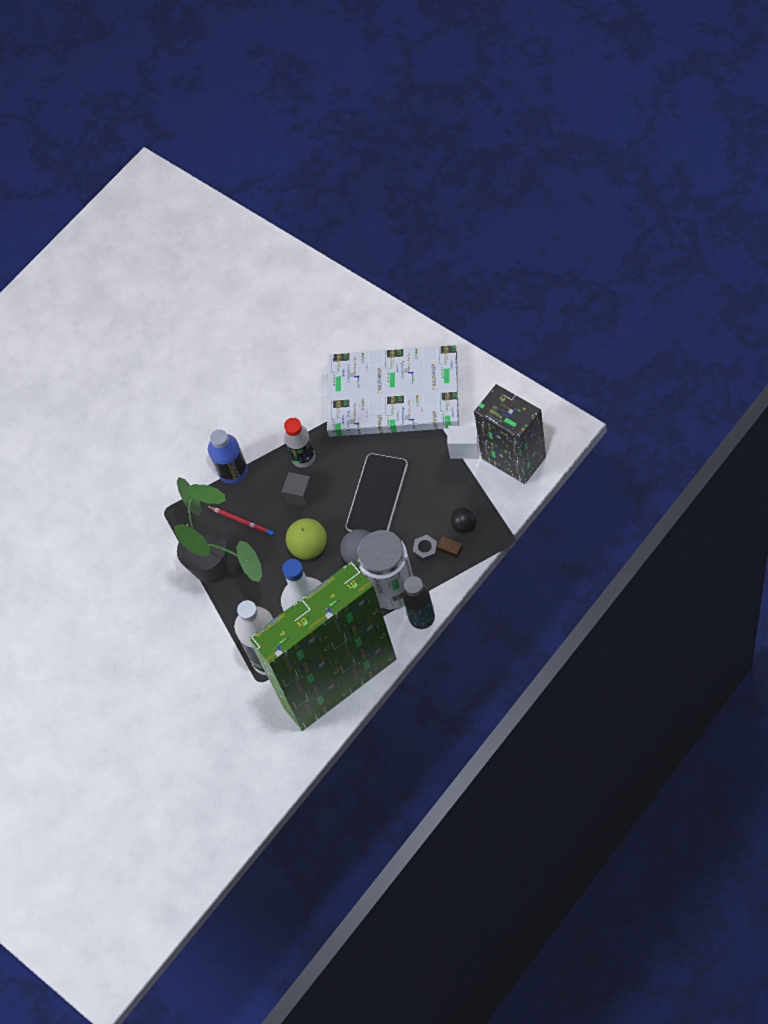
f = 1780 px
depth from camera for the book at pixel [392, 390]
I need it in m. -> 3.19 metres.
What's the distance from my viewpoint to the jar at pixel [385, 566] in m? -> 2.89 metres.
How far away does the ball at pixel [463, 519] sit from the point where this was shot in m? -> 3.03 metres.
